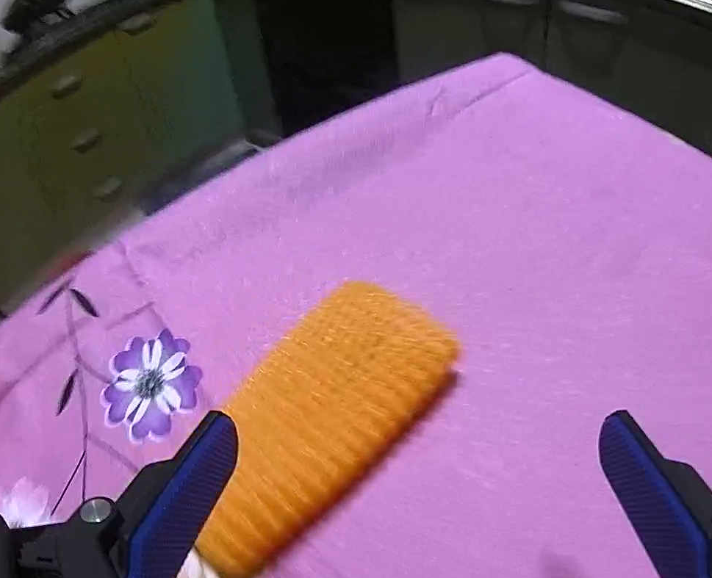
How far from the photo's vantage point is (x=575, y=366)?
19.5 cm

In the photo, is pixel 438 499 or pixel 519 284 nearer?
pixel 438 499

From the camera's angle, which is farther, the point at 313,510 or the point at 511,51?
the point at 511,51

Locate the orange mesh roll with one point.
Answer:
[327, 428]

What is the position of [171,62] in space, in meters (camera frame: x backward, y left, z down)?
(-1.436, 0.712, -0.833)

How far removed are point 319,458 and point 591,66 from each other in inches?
34.50

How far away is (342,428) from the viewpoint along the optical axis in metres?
0.173

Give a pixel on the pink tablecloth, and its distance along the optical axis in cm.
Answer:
(569, 266), 23.8 cm

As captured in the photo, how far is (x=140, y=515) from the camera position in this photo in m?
0.071

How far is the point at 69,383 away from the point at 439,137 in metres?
0.311

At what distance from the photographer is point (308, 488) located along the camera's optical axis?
0.526 feet

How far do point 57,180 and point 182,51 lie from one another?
2.129 feet

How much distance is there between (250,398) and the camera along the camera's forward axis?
0.187 meters

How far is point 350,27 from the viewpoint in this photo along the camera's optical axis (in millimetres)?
1093

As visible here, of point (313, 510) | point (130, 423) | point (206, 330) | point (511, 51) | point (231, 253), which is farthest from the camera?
point (511, 51)

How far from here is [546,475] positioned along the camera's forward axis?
0.539ft

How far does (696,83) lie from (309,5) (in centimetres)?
103.5

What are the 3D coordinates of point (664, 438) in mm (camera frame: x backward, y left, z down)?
(-161, -137, 69)

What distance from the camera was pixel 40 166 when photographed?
1247mm
